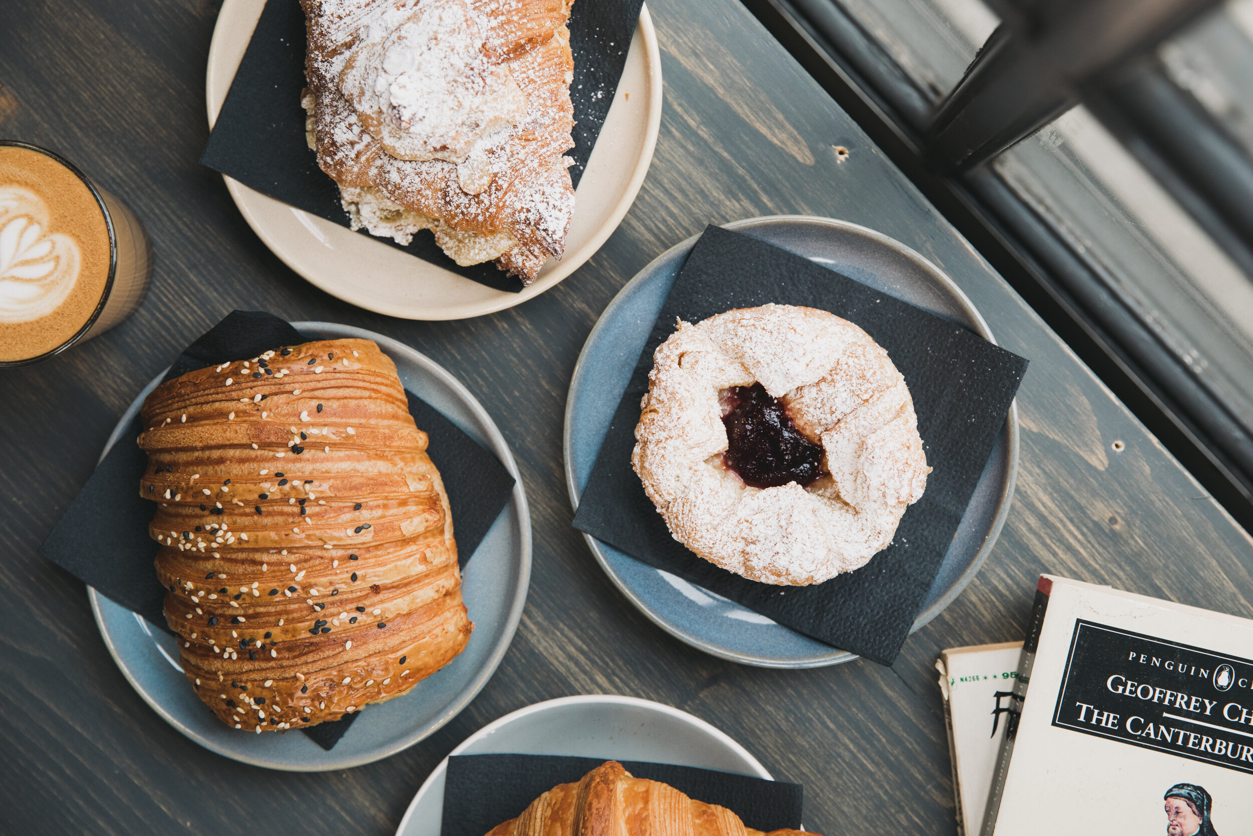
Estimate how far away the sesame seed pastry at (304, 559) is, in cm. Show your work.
Edge pixels: (265, 351), (339, 717)
True size ≈ 12.7 cm
Size in the image = √((339 − 265)² + (717 − 351)²) = 373 px
Focal length ≈ 1350 px
Depth = focal length × true size / size in the image = 1350 × 12.7 / 373 = 46.0 cm
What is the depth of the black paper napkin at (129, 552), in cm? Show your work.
Edge pixels: (175, 358), (468, 561)
True size ≈ 12.7 cm
Size in the image = √((468 − 175)² + (561 − 358)²) = 356 px
Depth = focal length × true size / size in the image = 1350 × 12.7 / 356 = 48.2 cm
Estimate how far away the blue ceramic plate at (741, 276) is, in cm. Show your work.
Edge pixels: (632, 369), (967, 517)
True size ≈ 13.3 cm
Size in the image = √((967 − 632)² + (517 − 369)²) = 366 px
Depth = focal length × true size / size in the image = 1350 × 13.3 / 366 = 49.1 cm
